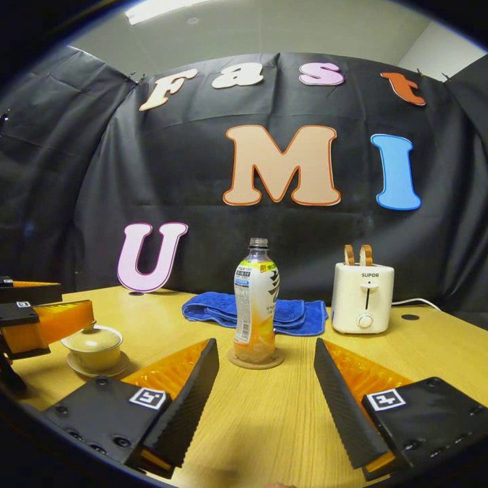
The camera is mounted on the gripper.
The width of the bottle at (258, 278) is 2.2 inches.
